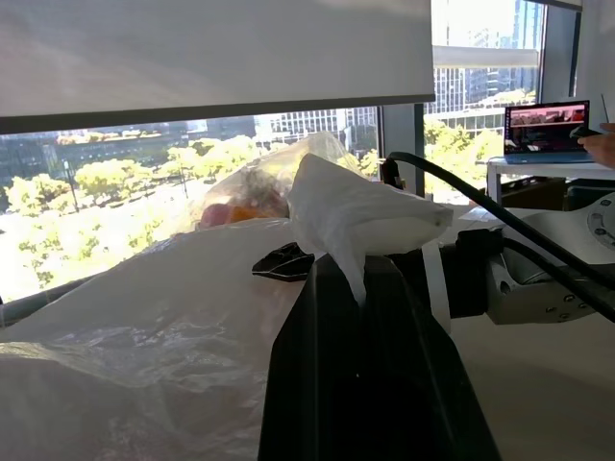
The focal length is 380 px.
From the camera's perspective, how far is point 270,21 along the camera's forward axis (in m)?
0.802

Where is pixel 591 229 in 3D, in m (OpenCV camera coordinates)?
(0.159, -0.002, 0.211)

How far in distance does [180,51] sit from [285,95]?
0.816 ft

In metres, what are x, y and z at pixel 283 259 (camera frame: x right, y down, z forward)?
(-0.011, 0.013, 0.180)

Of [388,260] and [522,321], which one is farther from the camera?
[522,321]

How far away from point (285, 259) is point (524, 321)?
0.474ft

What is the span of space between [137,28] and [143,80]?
8.5 centimetres

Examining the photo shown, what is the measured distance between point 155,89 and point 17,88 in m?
0.202

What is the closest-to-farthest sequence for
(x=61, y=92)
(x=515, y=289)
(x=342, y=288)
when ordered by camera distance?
(x=342, y=288), (x=515, y=289), (x=61, y=92)

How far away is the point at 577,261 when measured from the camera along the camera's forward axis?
0.180 meters

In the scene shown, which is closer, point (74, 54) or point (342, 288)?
point (342, 288)

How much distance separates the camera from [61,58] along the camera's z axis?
1.891 ft

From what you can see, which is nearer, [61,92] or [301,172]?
[301,172]

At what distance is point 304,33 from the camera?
0.855 meters

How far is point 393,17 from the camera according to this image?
1023 mm

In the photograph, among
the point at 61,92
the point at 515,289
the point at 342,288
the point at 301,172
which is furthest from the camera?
the point at 61,92

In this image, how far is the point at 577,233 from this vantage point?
0.212 meters

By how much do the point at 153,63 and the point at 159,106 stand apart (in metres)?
0.072

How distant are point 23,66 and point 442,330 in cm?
71.0

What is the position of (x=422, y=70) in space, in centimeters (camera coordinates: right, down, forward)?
(34.3, -48.9, 113.2)

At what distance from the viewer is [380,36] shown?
1.001m

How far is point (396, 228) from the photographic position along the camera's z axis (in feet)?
0.310

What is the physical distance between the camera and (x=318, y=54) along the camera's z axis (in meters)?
0.892
